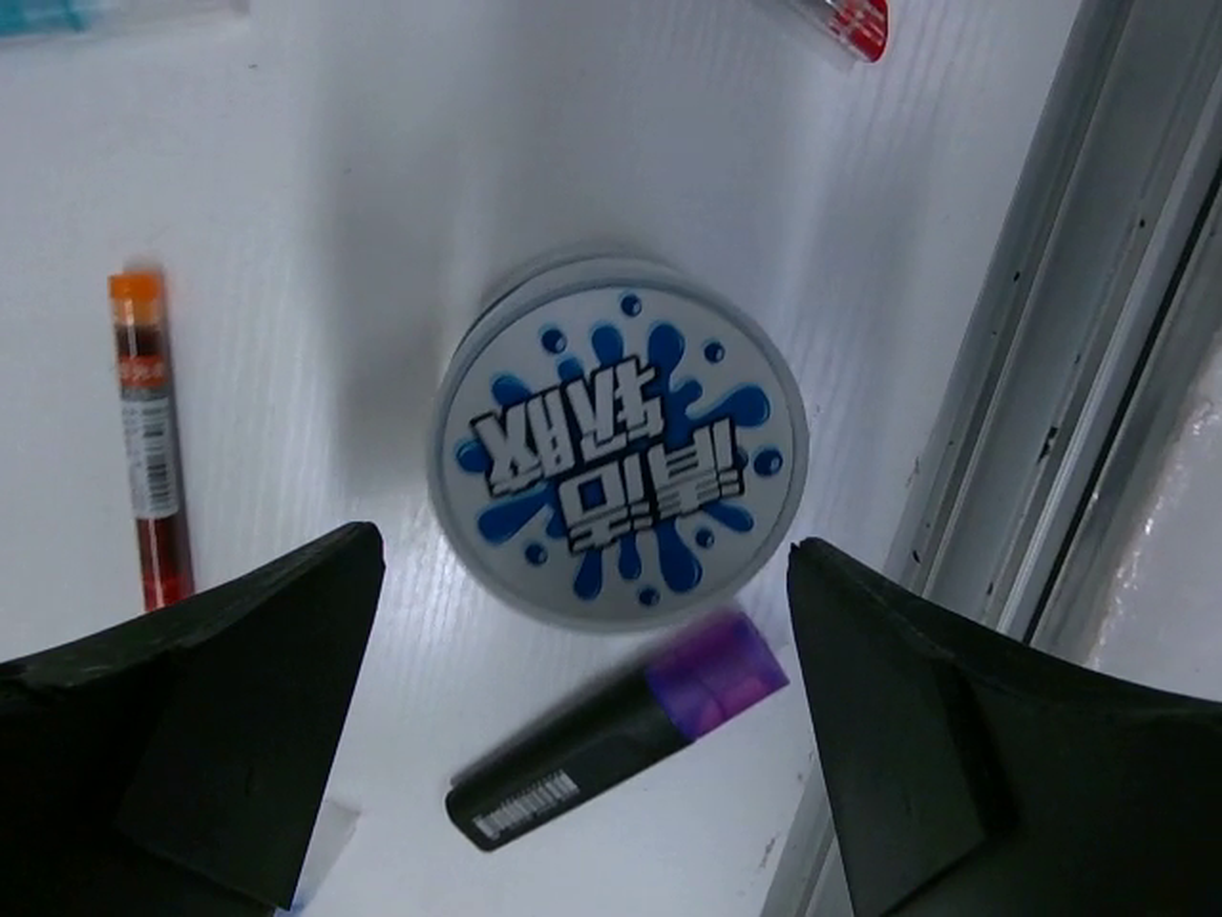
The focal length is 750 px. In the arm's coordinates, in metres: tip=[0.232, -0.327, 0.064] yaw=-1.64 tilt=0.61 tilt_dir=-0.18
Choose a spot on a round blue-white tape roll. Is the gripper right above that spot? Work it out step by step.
Round blue-white tape roll: pixel (621, 440)
Going straight down, the gripper lands at: (580, 549)
Offset right in the image ≈ 0.006 m
Offset up in the image ≈ 0.026 m
Image right, in the arm's axes = (cos(yaw), sin(yaw)) = (cos(-1.64), sin(-1.64)) = (-0.069, -0.998)
Image up, in the arm's axes = (-sin(yaw), cos(yaw)) = (0.998, -0.069)
Move = offset right × image right + offset up × image up = 0.006 × (-0.069, -0.998) + 0.026 × (0.998, -0.069) = (0.026, -0.008) m
New position = tip + move = (0.232, -0.327) + (0.026, -0.008) = (0.258, -0.335) m
Length of the move = √(0.026² + (-0.008)²) = 0.027 m
Lined up (within 0.02 m)? 0.027 ≥ 0.02, so no
